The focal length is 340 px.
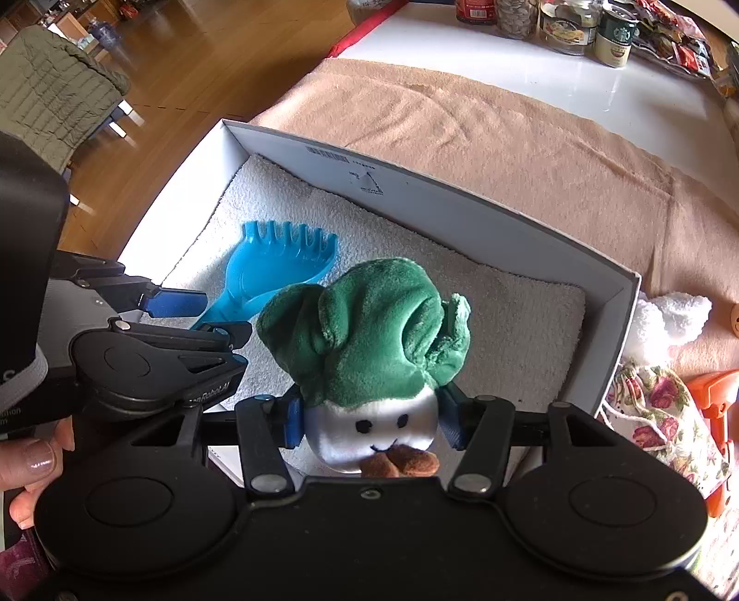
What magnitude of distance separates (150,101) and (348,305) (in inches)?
69.52

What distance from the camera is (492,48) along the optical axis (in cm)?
31.1

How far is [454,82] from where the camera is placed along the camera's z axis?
0.973 ft

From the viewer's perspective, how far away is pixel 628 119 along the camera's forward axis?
25.1cm

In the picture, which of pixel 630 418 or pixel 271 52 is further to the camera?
pixel 271 52

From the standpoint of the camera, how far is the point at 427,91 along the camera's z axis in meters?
0.296

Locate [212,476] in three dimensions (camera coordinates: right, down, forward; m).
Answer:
(-0.032, 0.032, 0.056)

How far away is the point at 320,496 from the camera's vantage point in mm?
56

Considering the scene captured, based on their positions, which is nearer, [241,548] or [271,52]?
[241,548]

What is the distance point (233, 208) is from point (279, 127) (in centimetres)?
12.8

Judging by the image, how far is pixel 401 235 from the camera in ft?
0.787

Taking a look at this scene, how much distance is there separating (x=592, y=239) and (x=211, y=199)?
30.2 cm

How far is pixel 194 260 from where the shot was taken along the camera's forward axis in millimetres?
249

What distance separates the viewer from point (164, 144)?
0.969m

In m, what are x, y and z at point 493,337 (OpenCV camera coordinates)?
(0.072, 0.016, 0.205)

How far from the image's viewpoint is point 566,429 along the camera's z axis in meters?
0.074

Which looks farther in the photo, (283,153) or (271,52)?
(271,52)

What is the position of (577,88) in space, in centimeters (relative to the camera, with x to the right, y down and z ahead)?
(22.1, -24.4, 27.3)

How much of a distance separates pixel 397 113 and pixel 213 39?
5.733 feet

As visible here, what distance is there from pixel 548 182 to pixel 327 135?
0.678 ft

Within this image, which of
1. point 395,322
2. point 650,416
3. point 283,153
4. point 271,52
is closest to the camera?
point 395,322

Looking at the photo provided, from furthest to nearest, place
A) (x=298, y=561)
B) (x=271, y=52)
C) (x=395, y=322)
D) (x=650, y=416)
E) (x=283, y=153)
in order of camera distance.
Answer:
(x=271, y=52)
(x=283, y=153)
(x=650, y=416)
(x=395, y=322)
(x=298, y=561)

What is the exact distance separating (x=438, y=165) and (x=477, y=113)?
80 millimetres
